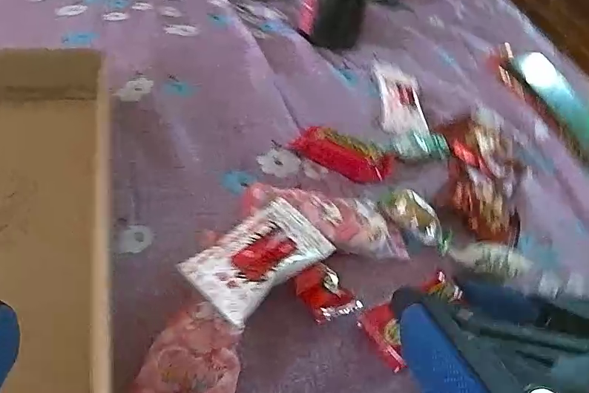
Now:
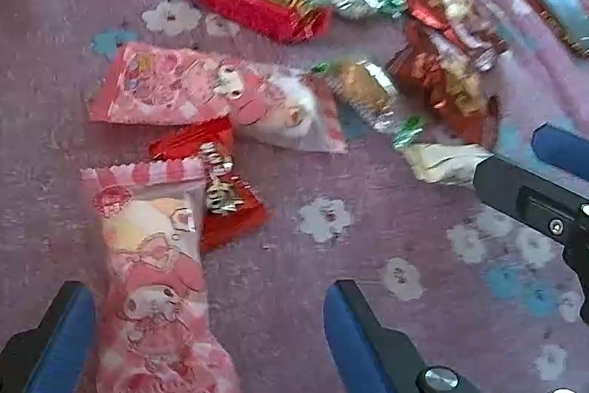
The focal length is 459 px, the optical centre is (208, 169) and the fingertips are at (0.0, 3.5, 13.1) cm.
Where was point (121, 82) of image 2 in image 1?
[254, 213]
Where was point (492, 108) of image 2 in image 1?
[513, 222]
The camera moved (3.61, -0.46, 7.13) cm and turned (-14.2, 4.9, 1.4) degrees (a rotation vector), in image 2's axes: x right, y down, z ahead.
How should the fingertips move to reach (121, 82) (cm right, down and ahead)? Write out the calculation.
In image 1: (254, 213)
Lens distortion: small
Corrected for the turn = (254, 213) rotated by (14.2, -4.9, -1.4) degrees = (214, 98)
Parallax in x = 214 - 121 = 93 px
Pixels from centre = 214 - 208 = 6 px
Depth = (focal length · move right - pixels from centre · move ahead) / parallax = (459 · 3.61 - 6 · 7.13) / 93 = (1656.99 - 42.78) / 93 = 1614.21 / 93 = 17.4 cm
Right of the camera = (x - centre x) · depth / focal length = (121 - 208) · 17.4 / 459 = -3.3 cm
Down from the camera = (y - centre y) · depth / focal length = (82 - 169) · 17.4 / 459 = -3.3 cm
Offset = (right, down, depth) - fingertips = (-3.3, -3.3, 17.4) - (0.0, 3.5, 13.1) = (-3.3, -6.8, 4.3) cm
Between the fingers? no
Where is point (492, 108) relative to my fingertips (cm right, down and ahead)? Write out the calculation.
In image 1: (513, 222)
Lens distortion: too large to triangulate
Depth by eye ≈ 20.8 cm
Right of the camera ≈ 15.0 cm
Down from the camera ≈ -3.3 cm
Offset = (right, down, depth) - fingertips = (15.0, -3.3, 20.8) - (0.0, 3.5, 13.1) = (15.0, -6.8, 7.7) cm
Between the fingers? no
